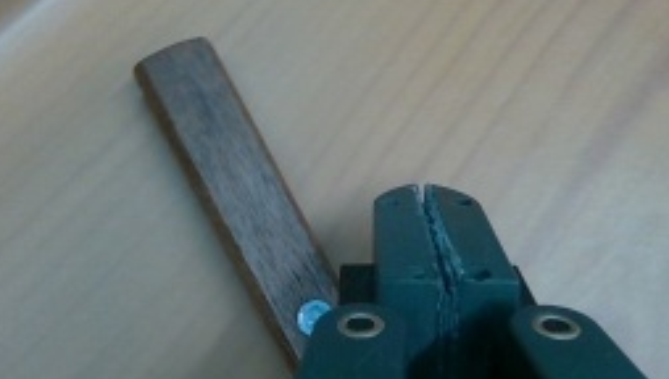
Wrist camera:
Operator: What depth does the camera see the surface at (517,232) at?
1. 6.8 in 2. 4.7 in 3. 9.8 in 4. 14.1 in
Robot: 2
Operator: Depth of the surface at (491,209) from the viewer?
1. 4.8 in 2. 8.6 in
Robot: 1
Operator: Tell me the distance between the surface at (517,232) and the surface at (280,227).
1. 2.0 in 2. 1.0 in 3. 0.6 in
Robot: 1
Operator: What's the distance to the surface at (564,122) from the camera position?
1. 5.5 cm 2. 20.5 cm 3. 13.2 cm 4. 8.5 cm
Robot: 3
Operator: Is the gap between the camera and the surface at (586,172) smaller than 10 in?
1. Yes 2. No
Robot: 1
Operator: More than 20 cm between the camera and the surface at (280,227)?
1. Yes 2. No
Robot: 2
